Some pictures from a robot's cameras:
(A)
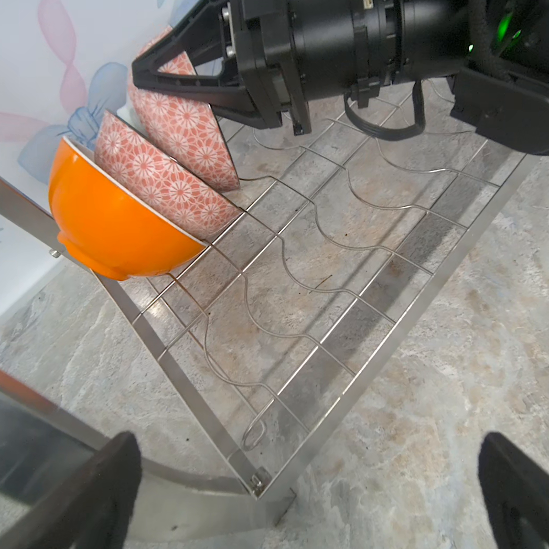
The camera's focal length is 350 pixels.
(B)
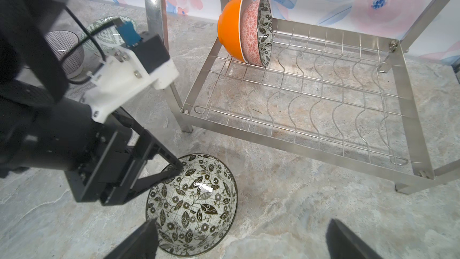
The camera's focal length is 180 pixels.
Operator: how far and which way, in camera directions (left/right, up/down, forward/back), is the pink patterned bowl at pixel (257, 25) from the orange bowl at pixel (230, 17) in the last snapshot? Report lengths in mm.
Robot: 46 millimetres right / 21 millimetres down / 15 millimetres back
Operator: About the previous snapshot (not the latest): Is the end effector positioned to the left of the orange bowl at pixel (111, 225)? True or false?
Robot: False
